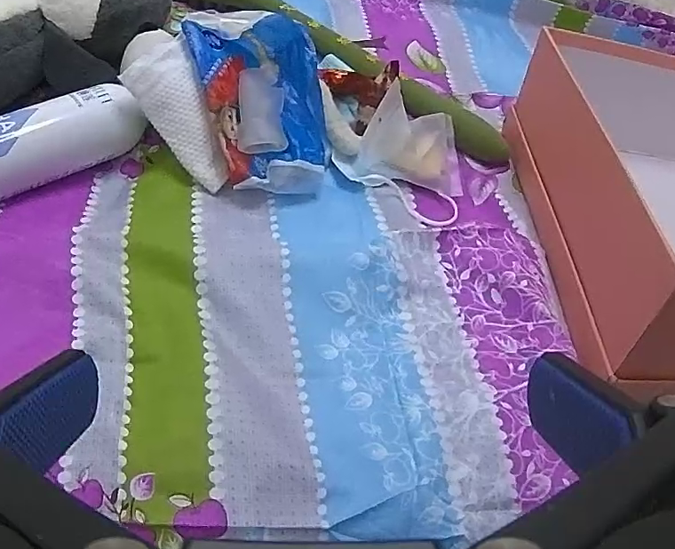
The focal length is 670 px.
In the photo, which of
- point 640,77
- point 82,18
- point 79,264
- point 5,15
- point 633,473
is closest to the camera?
point 633,473

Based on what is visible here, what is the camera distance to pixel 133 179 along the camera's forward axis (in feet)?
1.630

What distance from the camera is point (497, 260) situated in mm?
468

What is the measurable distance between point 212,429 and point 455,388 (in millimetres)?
148

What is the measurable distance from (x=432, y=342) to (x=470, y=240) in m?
0.093

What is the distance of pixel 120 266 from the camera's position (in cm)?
41.7

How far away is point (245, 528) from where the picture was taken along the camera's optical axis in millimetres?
325

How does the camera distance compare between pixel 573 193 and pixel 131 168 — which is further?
pixel 131 168

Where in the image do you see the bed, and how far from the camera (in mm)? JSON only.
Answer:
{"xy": [228, 286], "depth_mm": 421}

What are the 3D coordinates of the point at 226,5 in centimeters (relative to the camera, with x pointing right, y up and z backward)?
(-11.9, 28.8, -66.9)

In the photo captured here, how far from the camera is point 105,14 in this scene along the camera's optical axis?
1.644 feet

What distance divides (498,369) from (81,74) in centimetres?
40.0

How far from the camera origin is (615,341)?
15.44 inches

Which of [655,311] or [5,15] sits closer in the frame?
[655,311]

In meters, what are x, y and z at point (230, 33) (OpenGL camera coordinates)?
(-0.082, 0.184, -0.482)

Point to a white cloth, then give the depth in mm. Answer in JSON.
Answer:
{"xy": [175, 108], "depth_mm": 475}

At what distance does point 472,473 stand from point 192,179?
0.979ft

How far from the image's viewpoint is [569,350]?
1.370 ft

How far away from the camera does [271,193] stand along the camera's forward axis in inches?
19.78
